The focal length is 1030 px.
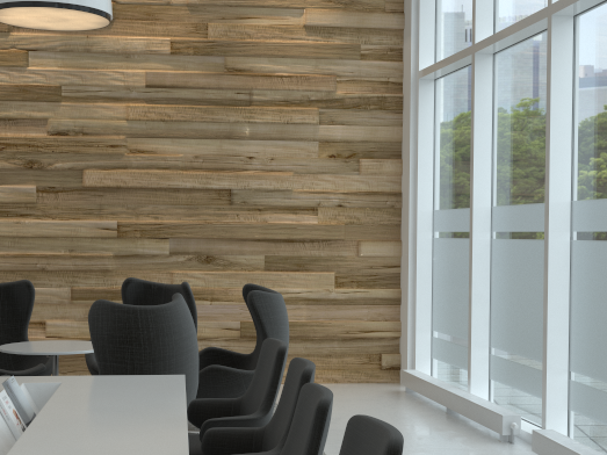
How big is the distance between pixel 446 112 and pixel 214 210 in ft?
8.33

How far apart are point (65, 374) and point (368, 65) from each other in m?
4.41

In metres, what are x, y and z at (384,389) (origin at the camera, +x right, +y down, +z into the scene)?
(0.81, 1.62, 10.23)

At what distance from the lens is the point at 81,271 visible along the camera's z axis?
34.2 ft

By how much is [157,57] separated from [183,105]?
546 mm

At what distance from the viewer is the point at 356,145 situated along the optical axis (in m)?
10.7

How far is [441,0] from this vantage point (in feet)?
33.7

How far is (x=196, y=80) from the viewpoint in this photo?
10.5m

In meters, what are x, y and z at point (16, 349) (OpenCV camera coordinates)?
(-2.02, 0.87, 7.30)

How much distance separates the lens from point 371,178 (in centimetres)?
1068

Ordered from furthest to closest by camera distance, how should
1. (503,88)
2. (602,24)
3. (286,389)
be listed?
(503,88), (602,24), (286,389)

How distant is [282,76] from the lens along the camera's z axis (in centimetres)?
1056

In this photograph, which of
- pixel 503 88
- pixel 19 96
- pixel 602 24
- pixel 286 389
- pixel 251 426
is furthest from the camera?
pixel 19 96

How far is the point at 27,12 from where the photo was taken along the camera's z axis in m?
7.35

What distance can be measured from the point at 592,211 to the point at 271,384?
115 inches

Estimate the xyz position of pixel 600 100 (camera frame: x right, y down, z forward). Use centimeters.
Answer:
(200, -85, 690)

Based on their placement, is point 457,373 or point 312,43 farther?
point 312,43

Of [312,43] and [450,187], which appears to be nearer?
[450,187]

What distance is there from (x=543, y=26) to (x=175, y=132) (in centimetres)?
419

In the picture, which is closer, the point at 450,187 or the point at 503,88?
the point at 503,88

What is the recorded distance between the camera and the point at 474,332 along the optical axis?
350 inches

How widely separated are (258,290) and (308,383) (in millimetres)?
3562

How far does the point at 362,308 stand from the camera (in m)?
10.7
